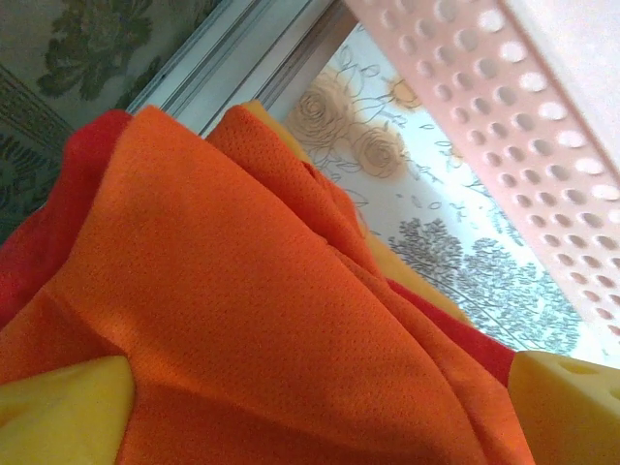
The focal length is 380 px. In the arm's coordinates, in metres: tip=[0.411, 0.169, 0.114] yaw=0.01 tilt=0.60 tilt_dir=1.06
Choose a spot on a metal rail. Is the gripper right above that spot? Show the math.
Metal rail: at (232, 53)
Where the gripper would land: (320, 371)
Gap right in the picture ≈ -0.010 m
Gap up in the picture ≈ 0.142 m
Picture right, in the arm's axes = (cos(yaw), sin(yaw)) = (cos(0.01), sin(0.01)) = (1.000, 0.010)
Picture up, in the arm's axes = (-sin(yaw), cos(yaw)) = (-0.010, 1.000)
Move = gap right * picture right + gap up * picture up = -0.010 * (1.000, 0.010) + 0.142 * (-0.010, 1.000) = (-0.011, 0.142) m
New position = tip + move = (0.411, 0.169) + (-0.011, 0.142) = (0.400, 0.311) m
Length of the move = sqrt((-0.011)^2 + 0.142^2) = 0.142 m
Lined up (within 0.02 m)? 0.142 >= 0.02, so no
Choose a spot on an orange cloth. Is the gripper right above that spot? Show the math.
Orange cloth: at (262, 291)
Where the gripper would land: (320, 371)
Gap right in the picture ≈ -0.014 m
Gap up in the picture ≈ 0.020 m
Picture right, in the arm's axes = (cos(yaw), sin(yaw)) = (cos(0.01), sin(0.01)) = (1.000, 0.010)
Picture up, in the arm's axes = (-sin(yaw), cos(yaw)) = (-0.010, 1.000)
Move = gap right * picture right + gap up * picture up = -0.014 * (1.000, 0.010) + 0.020 * (-0.010, 1.000) = (-0.014, 0.020) m
New position = tip + move = (0.411, 0.169) + (-0.014, 0.020) = (0.397, 0.189) m
Length of the move = sqrt((-0.014)^2 + 0.020^2) = 0.024 m
Lined up (within 0.02 m)? 0.024 >= 0.02, so no
